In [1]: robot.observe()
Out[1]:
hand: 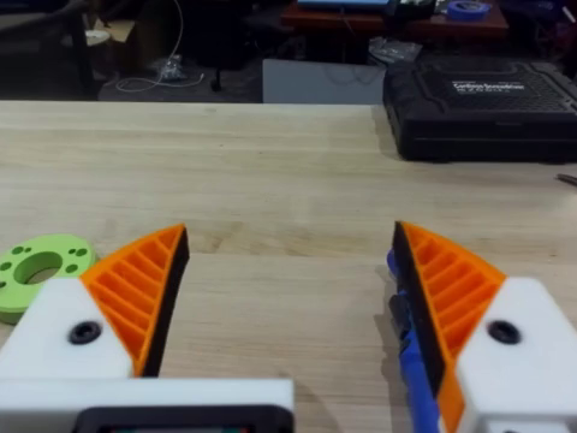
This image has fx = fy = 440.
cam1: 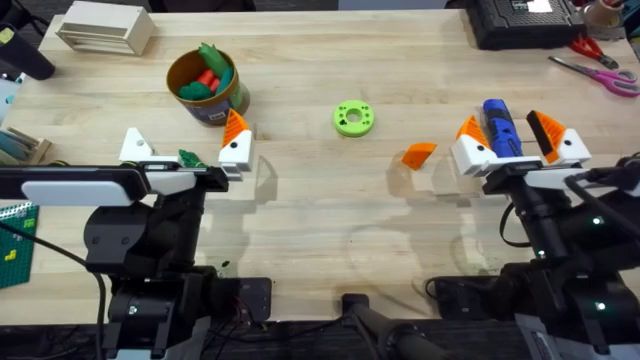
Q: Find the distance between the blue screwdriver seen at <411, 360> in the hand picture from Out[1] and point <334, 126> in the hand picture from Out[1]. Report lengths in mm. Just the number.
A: 375
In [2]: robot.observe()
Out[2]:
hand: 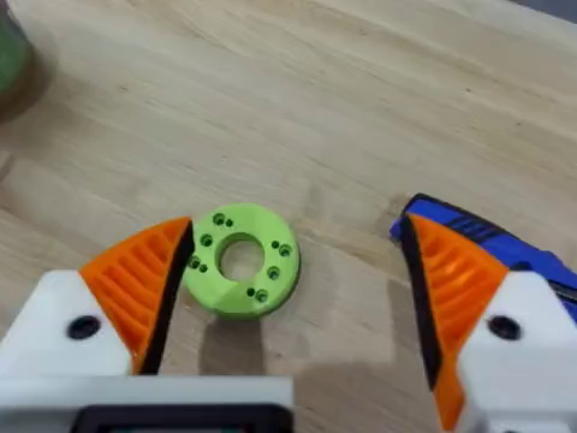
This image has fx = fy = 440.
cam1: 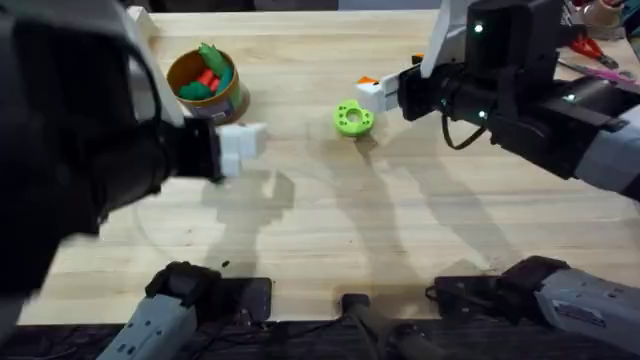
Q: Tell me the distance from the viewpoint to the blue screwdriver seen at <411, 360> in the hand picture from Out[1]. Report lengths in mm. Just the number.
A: 282
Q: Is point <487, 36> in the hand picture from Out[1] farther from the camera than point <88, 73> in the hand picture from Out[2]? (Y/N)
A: Y
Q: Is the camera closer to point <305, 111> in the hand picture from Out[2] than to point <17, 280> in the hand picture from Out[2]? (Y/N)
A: N
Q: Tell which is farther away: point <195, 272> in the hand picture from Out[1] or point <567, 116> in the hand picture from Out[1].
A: point <567, 116> in the hand picture from Out[1]
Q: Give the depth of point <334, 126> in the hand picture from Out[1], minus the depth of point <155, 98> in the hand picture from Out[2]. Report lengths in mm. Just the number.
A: 180
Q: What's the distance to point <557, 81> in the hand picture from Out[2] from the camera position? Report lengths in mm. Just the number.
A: 411
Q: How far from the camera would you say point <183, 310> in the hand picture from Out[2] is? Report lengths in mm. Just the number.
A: 339
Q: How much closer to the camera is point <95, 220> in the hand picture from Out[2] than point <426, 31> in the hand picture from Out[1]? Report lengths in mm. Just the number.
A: 949
